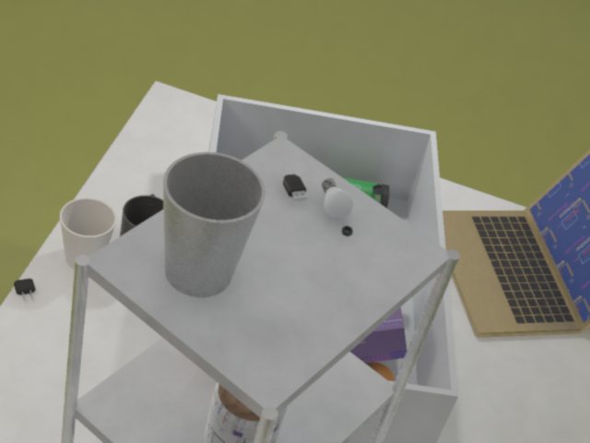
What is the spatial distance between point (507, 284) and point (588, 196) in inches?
8.94

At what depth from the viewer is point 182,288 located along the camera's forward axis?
1.001 meters

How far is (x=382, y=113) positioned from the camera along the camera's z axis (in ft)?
11.057

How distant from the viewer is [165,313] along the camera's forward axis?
98.7 cm

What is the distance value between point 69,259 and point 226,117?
1.282ft

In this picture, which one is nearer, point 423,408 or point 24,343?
point 423,408

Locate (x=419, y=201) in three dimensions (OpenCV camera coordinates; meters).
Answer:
(0.226, -0.036, 2.052)

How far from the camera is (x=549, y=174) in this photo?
3310 millimetres

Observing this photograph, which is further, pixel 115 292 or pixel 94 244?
pixel 94 244

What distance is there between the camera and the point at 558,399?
1.886m

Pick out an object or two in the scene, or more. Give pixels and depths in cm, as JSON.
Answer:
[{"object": "cup", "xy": [203, 241], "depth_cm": 94.4}, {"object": "charger", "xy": [25, 287], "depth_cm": 182.2}]

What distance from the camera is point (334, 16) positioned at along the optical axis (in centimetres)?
369.2

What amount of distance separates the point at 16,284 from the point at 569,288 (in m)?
0.970

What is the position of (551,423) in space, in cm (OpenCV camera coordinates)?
(41.8, 32.8, 184.7)

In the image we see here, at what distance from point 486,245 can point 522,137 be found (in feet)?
4.537

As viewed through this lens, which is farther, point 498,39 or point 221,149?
point 498,39

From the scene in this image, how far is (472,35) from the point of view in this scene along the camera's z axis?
3765 millimetres

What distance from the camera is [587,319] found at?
199.1 centimetres
